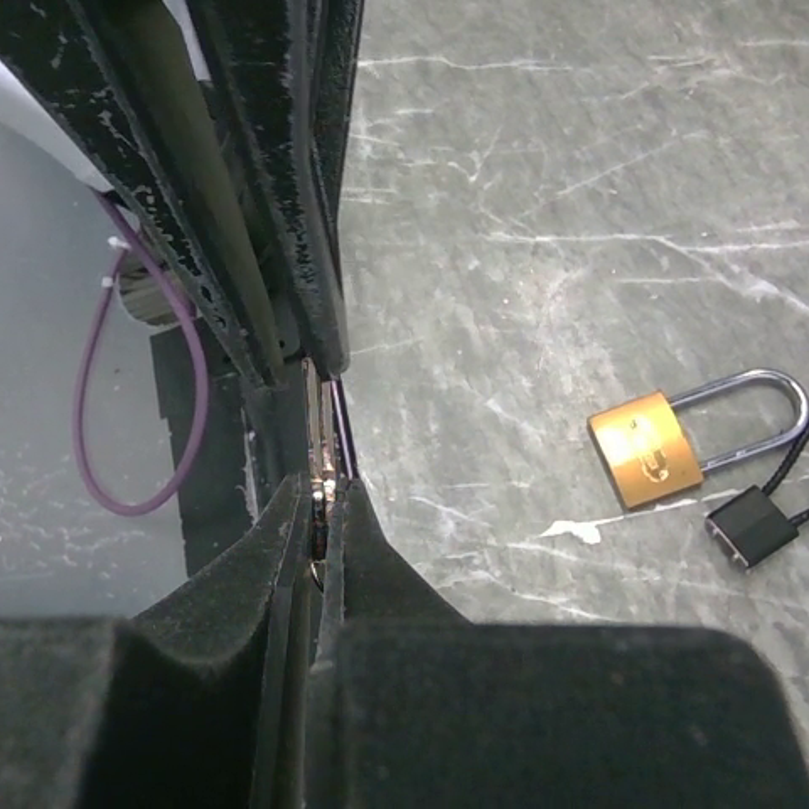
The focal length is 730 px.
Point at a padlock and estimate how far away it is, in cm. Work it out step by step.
Pixel: (654, 467)
Edges: (605, 464), (805, 392)
Size in the image = √((805 - 605)² + (464 - 392)²) = 213 px
Actual size ≈ 11.7 cm
Depth = focal length × actual size / size in the image = 730 × 11.7 / 213 = 40.1 cm
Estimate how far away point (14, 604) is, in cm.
52.0
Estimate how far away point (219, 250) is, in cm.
11.3
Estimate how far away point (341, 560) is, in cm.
9.7
